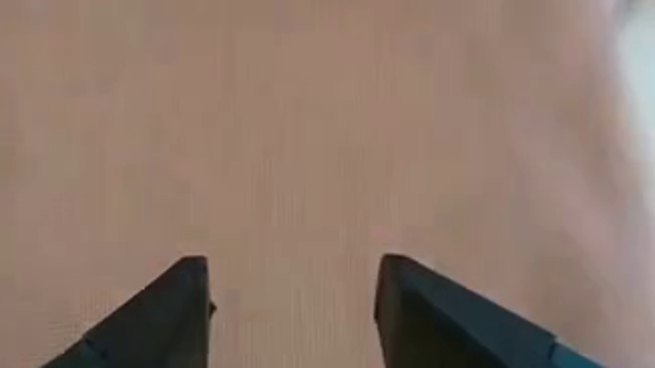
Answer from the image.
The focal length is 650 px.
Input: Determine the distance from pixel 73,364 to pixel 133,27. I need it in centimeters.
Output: 9.9 cm
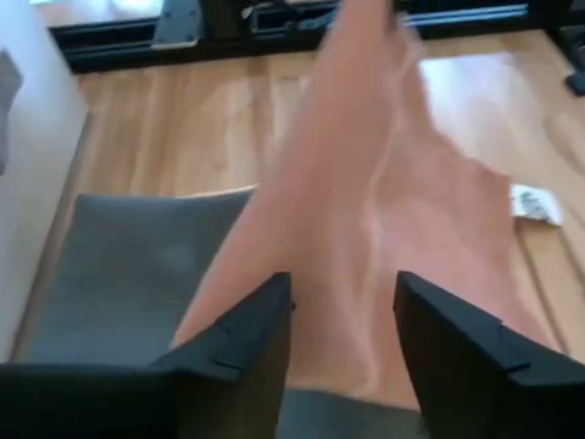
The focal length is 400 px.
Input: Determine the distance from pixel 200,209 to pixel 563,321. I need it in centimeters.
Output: 26.2 cm
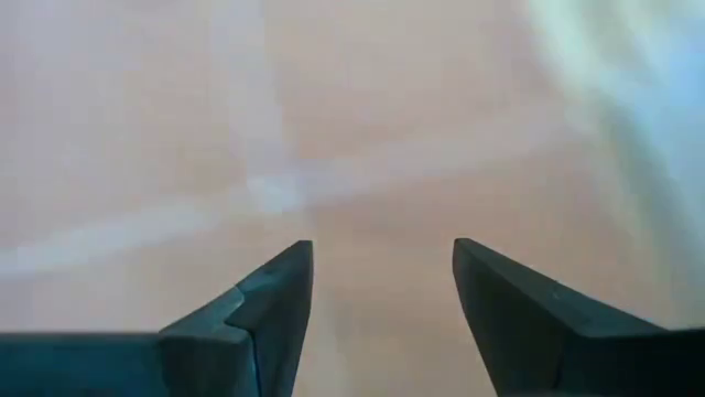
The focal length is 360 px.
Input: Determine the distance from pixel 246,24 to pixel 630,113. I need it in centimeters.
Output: 22.8 cm
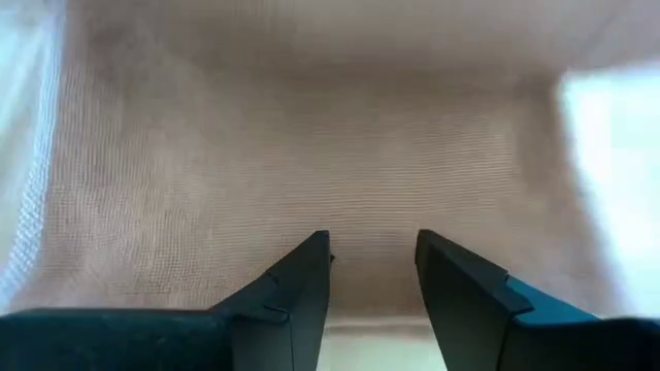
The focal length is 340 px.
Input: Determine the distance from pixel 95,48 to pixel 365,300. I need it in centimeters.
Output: 13.7 cm
